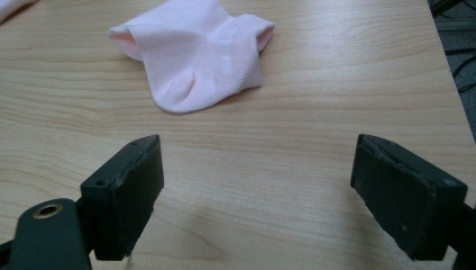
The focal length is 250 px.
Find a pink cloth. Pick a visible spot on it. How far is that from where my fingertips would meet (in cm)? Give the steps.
Where the fingertips would meet: at (256, 149), depth ≈ 11.2 cm
Pink cloth: at (197, 46), depth ≈ 16.6 cm
Ahead = object depth - fingertip depth = 16.6 - 11.2 = 5.4 cm
Right of the fingertips ≈ -3.6 cm
Down from the fingertips ≈ -6.7 cm
Total distance = sqrt(ahead^2 + right^2 + down^2) = sqrt(5.4^2 + (-3.6)^2 + (-6.7)^2) = 9.3 cm
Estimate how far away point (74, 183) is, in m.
0.13
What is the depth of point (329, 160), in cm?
11.8
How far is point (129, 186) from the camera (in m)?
0.07
